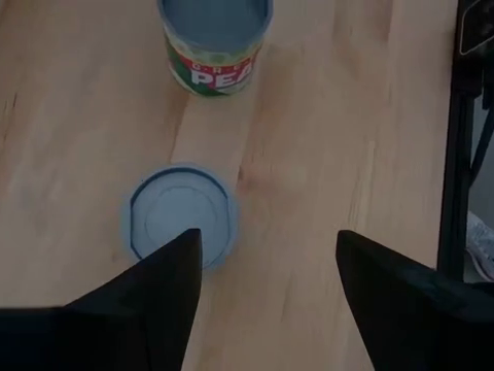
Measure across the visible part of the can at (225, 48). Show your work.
Real size ≈ 5.5 cm
Endpoints: (167, 48), (259, 48)
Size in the image = 259 − 167 = 92 px
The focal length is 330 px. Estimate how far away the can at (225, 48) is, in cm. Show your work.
Distance = focal length × real size ÷ size in the image = 330 × 5.5 ÷ 92 = 19.7 cm
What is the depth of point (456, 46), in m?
0.263
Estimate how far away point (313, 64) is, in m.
0.249
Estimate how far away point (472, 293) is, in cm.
6.6
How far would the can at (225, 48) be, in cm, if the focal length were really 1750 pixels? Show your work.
Distance = focal length × real size ÷ size in the image = 1750 × 5.5 ÷ 92 = 104.6 cm
